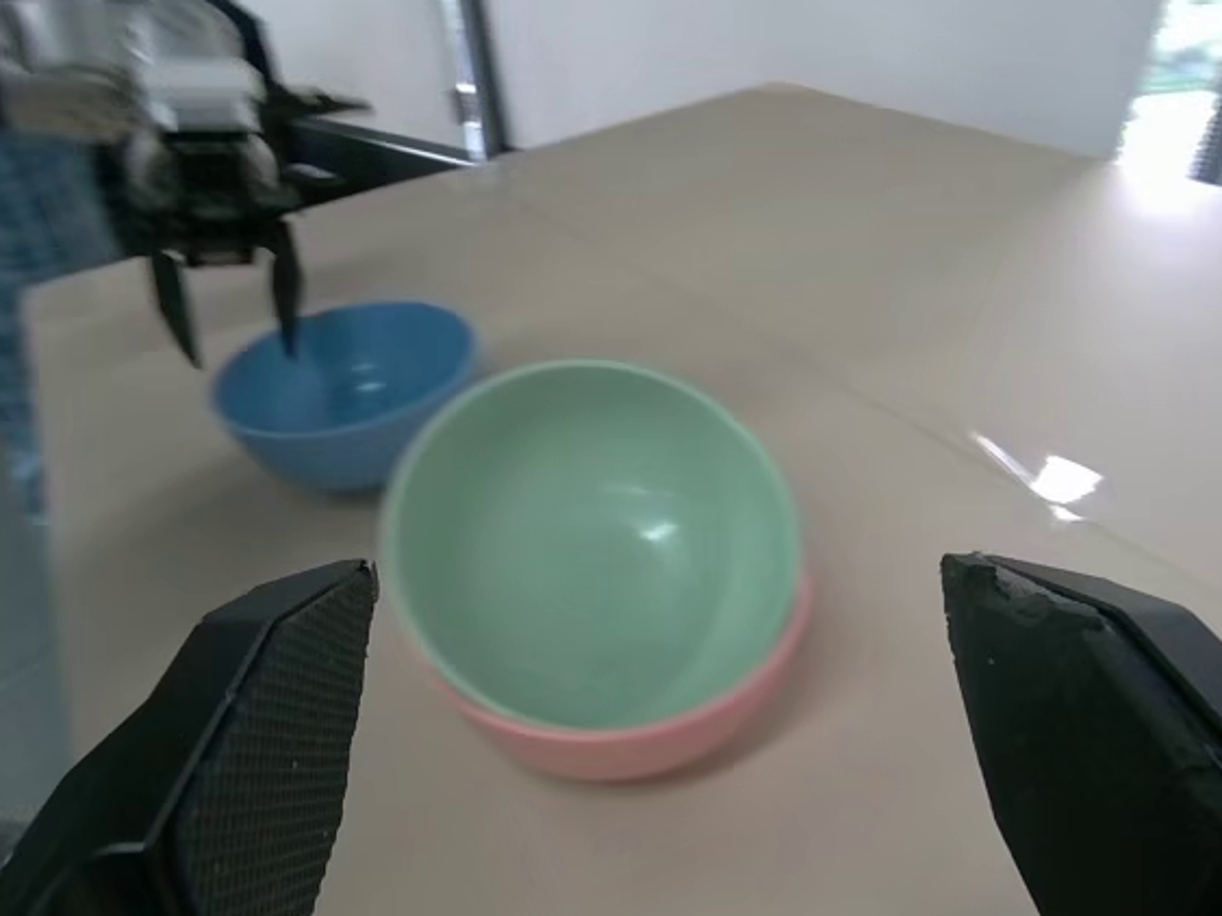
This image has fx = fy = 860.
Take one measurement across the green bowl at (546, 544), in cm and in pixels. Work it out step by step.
Physical span: about 13.2 cm
Edges: (385, 544), (799, 544)
Span in pixels = 799 - 385 = 414 px
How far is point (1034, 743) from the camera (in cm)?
8.0
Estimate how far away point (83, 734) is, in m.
0.329
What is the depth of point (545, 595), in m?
0.314
